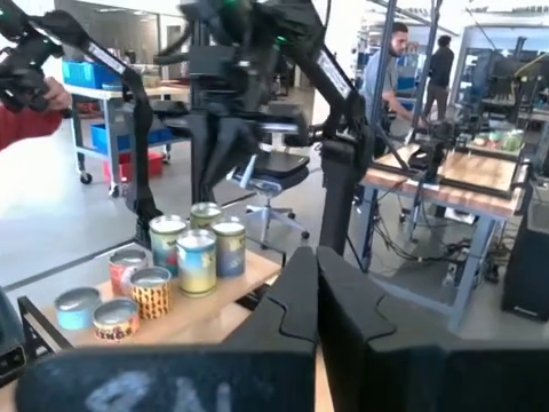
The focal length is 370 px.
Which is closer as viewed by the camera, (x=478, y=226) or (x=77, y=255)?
(x=478, y=226)

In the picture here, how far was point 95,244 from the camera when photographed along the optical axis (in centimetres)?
256.9

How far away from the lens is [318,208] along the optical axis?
3.490 m

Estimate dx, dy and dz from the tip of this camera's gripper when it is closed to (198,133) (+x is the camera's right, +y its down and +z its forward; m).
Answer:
(-0.100, -0.101, 0.315)

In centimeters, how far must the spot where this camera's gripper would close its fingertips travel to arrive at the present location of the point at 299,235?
303.7

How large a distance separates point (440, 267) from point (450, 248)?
161mm

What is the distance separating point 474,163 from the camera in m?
2.200

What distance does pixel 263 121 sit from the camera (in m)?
0.412

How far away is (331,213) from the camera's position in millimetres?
685

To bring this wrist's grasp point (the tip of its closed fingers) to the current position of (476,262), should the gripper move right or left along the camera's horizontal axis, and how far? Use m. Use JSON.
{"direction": "right", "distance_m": 0.981}

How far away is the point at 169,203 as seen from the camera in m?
3.458

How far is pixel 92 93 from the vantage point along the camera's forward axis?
280.3 centimetres

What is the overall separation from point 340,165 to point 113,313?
429 mm

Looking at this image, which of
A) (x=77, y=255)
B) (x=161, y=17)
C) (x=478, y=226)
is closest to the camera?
(x=478, y=226)

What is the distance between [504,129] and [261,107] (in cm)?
219.3

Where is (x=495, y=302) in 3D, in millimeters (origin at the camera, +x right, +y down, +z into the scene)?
(1433, 625, 2355)

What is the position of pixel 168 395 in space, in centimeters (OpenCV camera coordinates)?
(-1.0, 1.8, 3.5)

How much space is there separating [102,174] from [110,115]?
93.4cm

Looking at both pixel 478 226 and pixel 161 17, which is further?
pixel 161 17

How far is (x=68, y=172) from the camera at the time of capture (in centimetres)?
381.2

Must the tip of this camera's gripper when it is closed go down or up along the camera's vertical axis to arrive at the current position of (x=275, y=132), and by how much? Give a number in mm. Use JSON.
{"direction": "up", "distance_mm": 102}

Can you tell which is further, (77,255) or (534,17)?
(534,17)

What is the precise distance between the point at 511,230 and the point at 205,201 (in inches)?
113.06

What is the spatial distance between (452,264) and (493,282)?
0.524m

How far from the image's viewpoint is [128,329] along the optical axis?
54.8cm

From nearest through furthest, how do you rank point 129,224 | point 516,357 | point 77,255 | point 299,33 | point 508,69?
point 516,357 < point 299,33 < point 77,255 < point 129,224 < point 508,69

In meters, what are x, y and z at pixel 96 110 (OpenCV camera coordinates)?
(-1.586, -0.854, 3.315)
